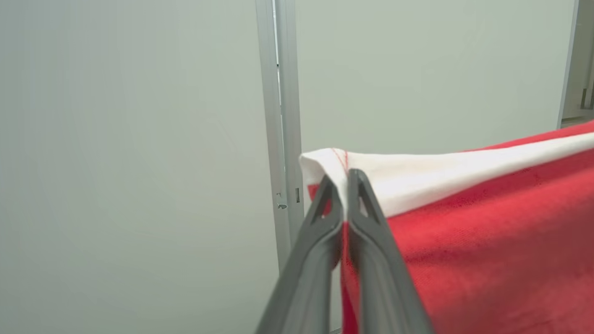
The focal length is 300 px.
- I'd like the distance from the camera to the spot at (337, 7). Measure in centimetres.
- About 61 centimetres from the camera.
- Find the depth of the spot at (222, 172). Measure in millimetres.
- Somewhere near 599 millimetres.
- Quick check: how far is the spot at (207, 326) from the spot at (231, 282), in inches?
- Estimated: 4 inches.
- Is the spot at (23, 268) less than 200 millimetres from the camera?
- no
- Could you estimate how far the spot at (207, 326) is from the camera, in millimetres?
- It's 662 millimetres away.
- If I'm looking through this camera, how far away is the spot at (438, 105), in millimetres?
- Close to 759 millimetres.
